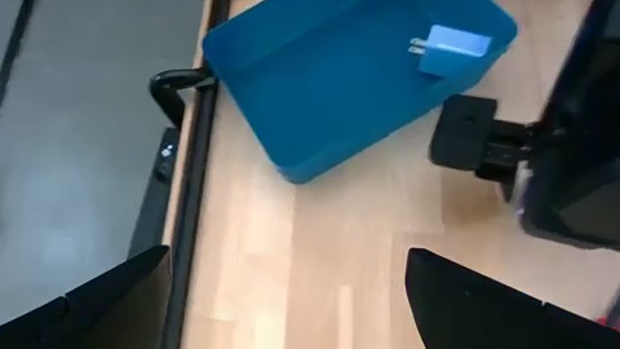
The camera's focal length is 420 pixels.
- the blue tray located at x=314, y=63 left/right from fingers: right by 6.5 cm
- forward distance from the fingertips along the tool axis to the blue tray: 40.5 cm
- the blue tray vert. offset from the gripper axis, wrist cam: up by 2.9 cm
